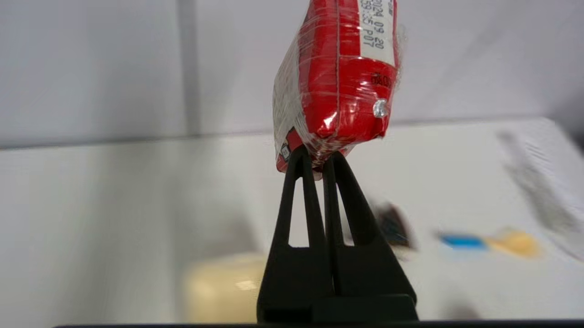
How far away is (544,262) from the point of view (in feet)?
1.613

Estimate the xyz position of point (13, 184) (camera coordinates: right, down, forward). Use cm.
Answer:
(-34.1, 2.0, 35.2)

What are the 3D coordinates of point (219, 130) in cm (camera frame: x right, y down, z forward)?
(-12.0, -5.8, 45.5)

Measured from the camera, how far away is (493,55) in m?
0.472

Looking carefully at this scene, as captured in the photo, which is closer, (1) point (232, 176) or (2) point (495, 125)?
(1) point (232, 176)

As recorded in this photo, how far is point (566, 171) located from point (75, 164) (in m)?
0.913

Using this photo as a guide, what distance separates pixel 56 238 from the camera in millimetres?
335

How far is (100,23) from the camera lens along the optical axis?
27.6 cm

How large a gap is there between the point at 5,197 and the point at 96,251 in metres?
0.125

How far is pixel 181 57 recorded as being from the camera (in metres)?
0.330

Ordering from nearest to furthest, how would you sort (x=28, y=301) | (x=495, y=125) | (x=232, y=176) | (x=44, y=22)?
1. (x=44, y=22)
2. (x=28, y=301)
3. (x=232, y=176)
4. (x=495, y=125)

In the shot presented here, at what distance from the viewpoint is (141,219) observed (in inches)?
14.50

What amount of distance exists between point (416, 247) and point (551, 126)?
1.857 ft

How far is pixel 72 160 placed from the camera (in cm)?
38.4

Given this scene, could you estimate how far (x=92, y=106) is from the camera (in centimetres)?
35.7

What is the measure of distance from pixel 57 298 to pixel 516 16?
669 millimetres

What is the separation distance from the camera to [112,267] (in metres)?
0.334

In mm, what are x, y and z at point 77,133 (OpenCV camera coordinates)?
(-291, -46, 388)

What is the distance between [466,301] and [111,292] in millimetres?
465

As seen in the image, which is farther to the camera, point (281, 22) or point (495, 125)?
point (495, 125)

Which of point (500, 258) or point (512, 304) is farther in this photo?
point (500, 258)

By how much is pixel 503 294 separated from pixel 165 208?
0.508 m

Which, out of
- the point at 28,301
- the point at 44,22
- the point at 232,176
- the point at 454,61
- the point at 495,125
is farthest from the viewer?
the point at 495,125
